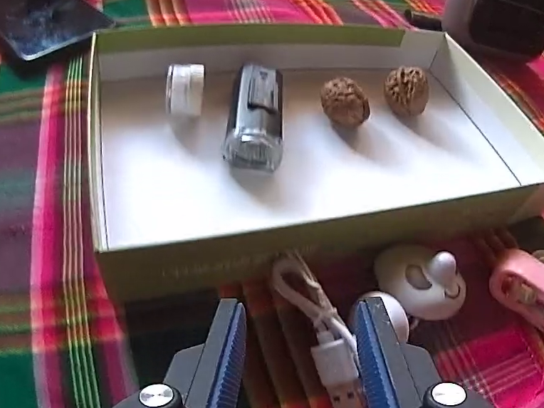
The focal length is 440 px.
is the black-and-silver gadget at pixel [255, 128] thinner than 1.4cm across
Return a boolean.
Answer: false
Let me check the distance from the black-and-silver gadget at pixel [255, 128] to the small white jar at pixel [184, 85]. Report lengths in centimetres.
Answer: Straight line: 4.5cm.
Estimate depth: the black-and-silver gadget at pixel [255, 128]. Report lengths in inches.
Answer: Looks like 8.0in.
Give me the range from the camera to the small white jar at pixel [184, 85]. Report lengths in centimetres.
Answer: I'd say 21.0cm.
